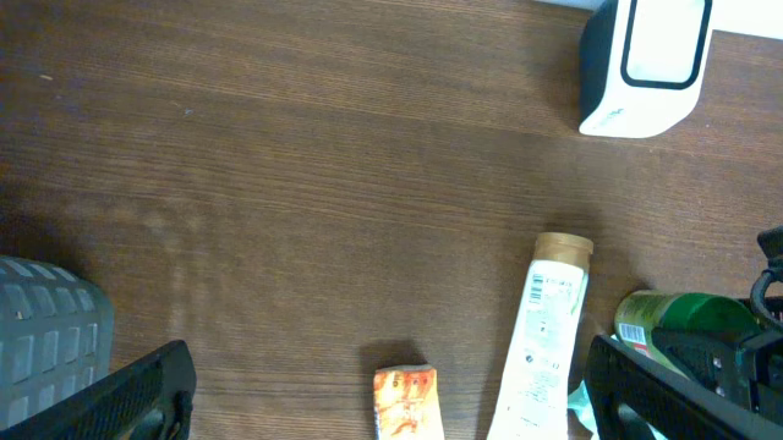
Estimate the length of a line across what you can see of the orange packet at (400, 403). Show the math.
True size ≈ 5.3 cm
Edges: (374, 405), (438, 401)
Size in pixels = √((438 - 374)² + (405 - 401)²) = 64 px
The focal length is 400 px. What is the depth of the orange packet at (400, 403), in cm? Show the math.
Depth = focal length · true size / size in pixels = 400 · 5.3 / 64 = 33.1 cm
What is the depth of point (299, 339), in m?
0.352
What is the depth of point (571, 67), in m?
0.416
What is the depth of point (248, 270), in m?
0.355
